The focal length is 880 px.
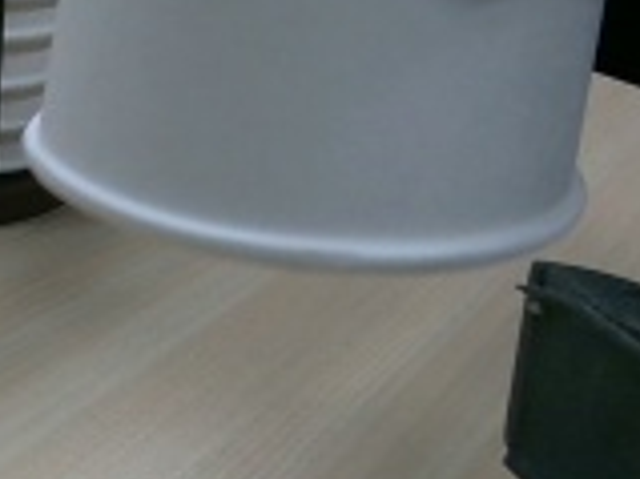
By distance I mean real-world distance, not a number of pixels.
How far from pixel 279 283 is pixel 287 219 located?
180 millimetres

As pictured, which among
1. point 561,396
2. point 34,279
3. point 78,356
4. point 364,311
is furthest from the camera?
point 364,311

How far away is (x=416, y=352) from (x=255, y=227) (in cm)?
17.5

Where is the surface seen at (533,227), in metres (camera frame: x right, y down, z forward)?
(0.026, -0.002, 0.121)

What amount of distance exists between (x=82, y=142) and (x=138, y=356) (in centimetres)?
13.6

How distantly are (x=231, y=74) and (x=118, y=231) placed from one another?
0.198m

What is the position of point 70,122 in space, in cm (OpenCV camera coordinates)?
(-3.5, -1.6, 11.8)

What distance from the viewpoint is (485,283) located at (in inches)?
12.60

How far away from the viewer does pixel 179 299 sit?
0.269m

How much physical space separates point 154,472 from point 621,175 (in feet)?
0.928

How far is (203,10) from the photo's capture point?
0.103 meters

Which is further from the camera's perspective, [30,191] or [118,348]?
[30,191]

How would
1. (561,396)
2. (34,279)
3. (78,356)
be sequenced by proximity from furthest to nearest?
(34,279)
(78,356)
(561,396)

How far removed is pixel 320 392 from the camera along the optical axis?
25.1 cm

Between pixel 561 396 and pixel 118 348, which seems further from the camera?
pixel 118 348

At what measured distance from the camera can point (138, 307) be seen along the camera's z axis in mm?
262

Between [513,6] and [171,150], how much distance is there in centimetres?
4.3

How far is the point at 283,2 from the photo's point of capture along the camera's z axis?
101 millimetres

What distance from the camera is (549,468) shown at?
10.1 centimetres

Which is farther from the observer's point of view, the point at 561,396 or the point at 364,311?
the point at 364,311

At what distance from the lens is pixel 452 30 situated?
105 millimetres

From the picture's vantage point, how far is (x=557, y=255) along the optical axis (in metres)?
0.349

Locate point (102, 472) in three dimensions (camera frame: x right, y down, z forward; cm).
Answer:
(-5.2, 5.7, 20.5)
